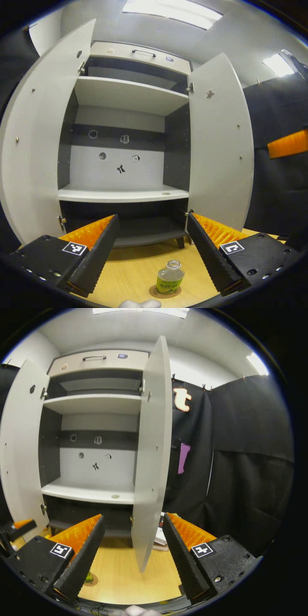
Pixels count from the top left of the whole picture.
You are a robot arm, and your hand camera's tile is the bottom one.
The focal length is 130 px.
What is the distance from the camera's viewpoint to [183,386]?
3.313 feet

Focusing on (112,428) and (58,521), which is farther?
(112,428)

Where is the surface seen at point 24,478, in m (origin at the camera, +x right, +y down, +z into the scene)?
(-0.492, 0.057, 0.296)

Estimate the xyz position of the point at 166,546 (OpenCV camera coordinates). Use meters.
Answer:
(0.084, 0.459, 0.494)

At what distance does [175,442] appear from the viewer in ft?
3.42

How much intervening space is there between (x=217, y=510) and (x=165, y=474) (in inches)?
42.04

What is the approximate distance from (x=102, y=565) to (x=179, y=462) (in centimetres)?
100.4

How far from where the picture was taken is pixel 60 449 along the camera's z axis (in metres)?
0.62

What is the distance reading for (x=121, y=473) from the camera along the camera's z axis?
0.74 metres

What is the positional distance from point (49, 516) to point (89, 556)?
650 millimetres

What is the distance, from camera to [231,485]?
0.92 m

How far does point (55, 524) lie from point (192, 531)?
0.66 meters

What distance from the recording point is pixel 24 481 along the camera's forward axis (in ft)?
0.95

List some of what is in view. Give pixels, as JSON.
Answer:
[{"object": "bottle", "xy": [88, 578]}]

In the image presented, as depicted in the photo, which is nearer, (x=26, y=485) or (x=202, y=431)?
(x=26, y=485)

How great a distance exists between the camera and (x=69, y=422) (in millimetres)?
610

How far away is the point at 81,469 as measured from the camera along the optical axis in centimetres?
67.4

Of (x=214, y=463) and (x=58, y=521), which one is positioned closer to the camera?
(x=58, y=521)
